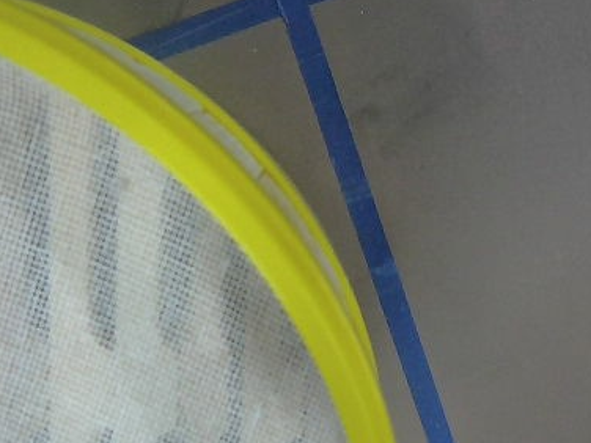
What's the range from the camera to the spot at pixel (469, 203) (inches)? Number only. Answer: 10.6
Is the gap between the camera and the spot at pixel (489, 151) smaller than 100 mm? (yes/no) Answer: No.
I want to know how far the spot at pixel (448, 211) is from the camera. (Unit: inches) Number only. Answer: 10.6
